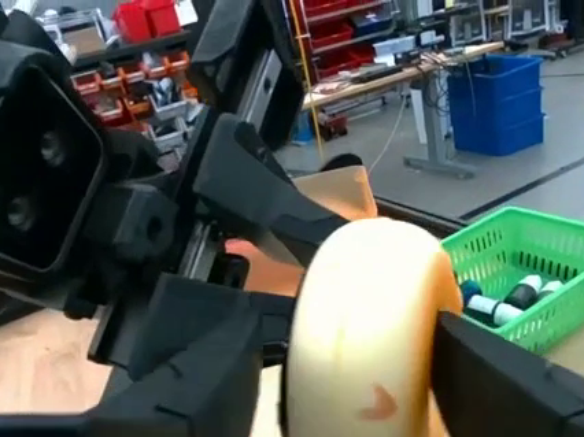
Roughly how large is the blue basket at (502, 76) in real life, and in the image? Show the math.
Real size ≈ 56.6 cm
Edge pixels: (448, 78), (539, 78)
Size in the image = 539 - 448 = 91 px
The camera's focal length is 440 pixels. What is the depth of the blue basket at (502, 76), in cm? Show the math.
Depth = focal length × real size / size in the image = 440 × 56.6 / 91 = 273.7 cm
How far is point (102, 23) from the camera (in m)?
2.096
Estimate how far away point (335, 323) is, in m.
0.089
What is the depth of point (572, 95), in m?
3.909
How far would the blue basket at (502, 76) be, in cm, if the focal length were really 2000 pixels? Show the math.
Depth = focal length × real size / size in the image = 2000 × 56.6 / 91 = 1244.0 cm
